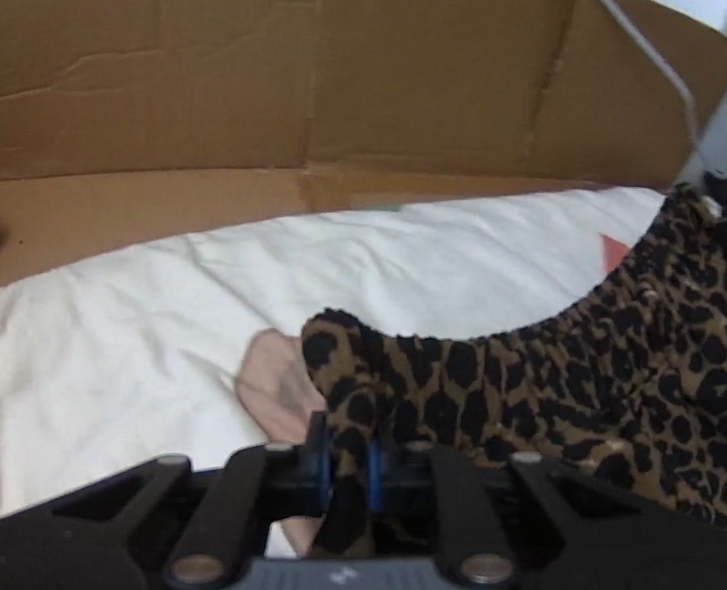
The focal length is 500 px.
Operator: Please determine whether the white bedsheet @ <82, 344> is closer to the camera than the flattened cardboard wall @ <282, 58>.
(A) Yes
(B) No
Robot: A
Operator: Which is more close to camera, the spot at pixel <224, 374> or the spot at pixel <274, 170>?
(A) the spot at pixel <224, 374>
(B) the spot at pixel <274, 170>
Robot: A
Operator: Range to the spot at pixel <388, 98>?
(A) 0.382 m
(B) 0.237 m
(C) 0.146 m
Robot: A
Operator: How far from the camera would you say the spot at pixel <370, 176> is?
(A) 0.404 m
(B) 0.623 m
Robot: A
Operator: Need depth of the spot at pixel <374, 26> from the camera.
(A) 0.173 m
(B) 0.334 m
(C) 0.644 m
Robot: B
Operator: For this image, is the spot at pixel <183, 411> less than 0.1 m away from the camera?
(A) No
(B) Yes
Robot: A
